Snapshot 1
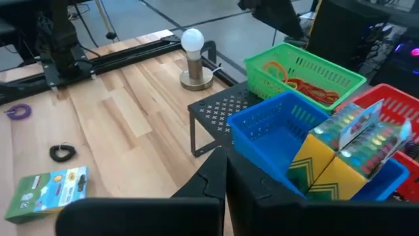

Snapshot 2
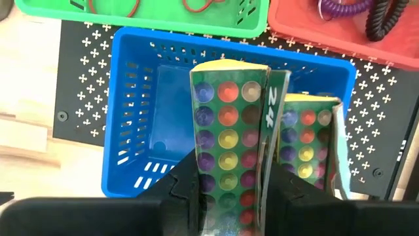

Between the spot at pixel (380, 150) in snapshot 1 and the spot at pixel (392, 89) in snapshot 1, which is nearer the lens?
the spot at pixel (380, 150) in snapshot 1
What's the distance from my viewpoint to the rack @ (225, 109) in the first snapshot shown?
34.4 centimetres
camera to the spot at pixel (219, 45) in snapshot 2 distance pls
12.8 centimetres
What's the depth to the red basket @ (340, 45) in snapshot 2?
12.9 centimetres
